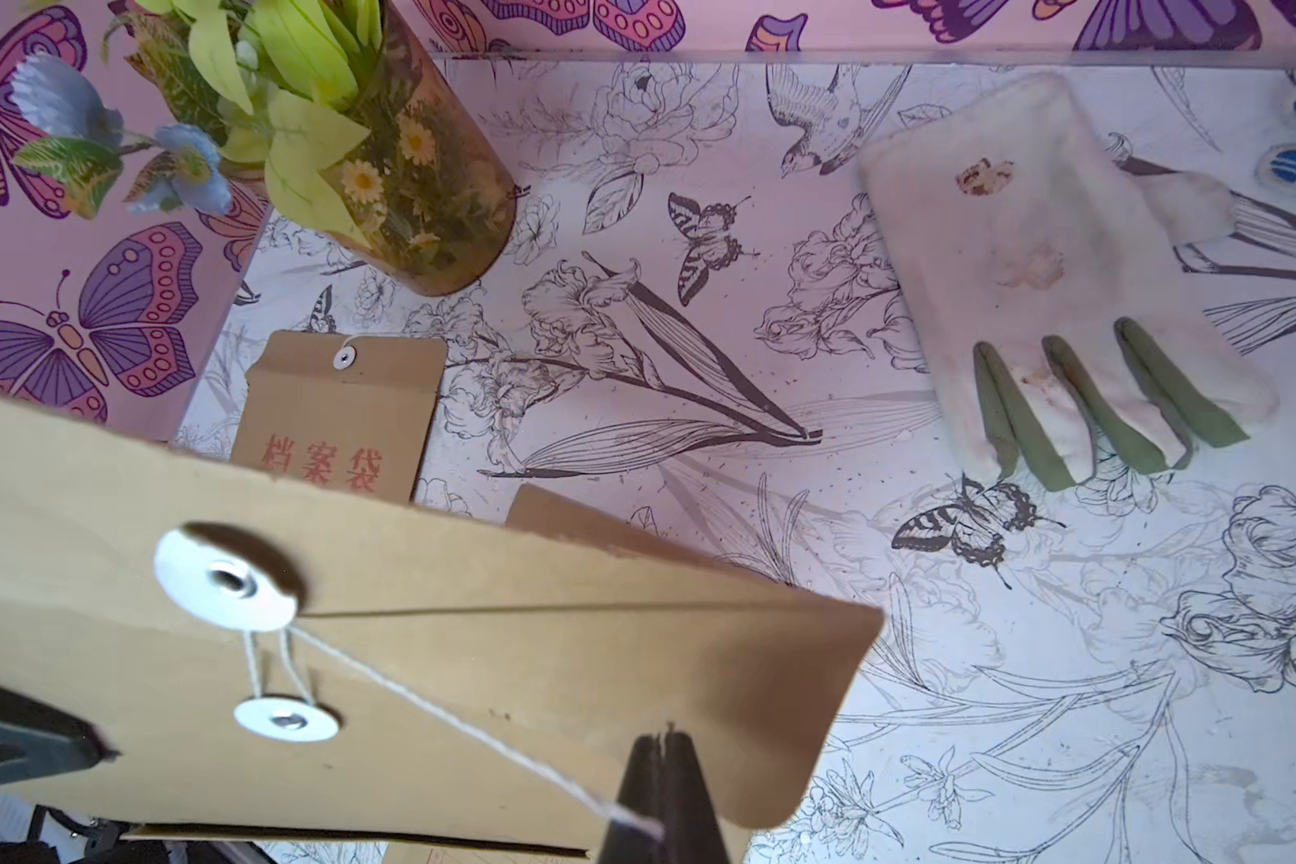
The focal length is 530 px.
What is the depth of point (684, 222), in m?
0.430
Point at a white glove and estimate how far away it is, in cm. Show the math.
Pixel: (1063, 288)
Edges: (1010, 82), (1142, 473)
Apparent size = sqrt((1142 - 1010)^2 + (473 - 82)^2) = 413 px
True size: about 25.6 cm
Distance from the camera = focal length * true size / apparent size = 530 * 25.6 / 413 = 32.9 cm
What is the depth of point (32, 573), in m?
0.108
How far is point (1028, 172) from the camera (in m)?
0.348
